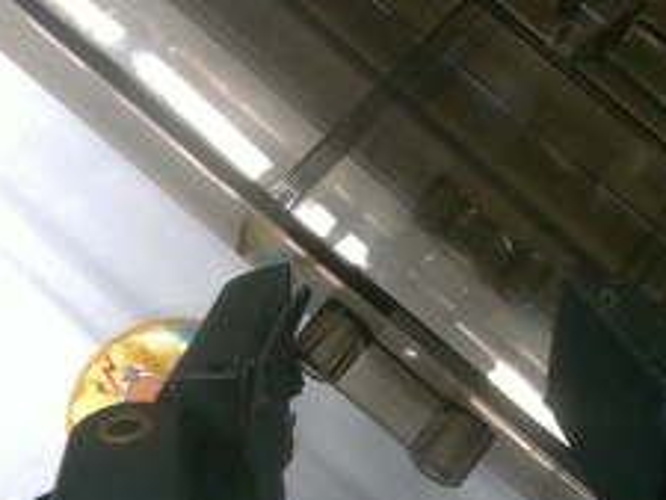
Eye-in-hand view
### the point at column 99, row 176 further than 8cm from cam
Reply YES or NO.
YES

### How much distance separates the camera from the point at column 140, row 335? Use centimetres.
14cm

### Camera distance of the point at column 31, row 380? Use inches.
6in

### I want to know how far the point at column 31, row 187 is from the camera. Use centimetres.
16cm

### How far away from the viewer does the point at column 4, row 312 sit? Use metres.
0.15m

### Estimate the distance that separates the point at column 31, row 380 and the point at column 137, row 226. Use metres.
0.04m

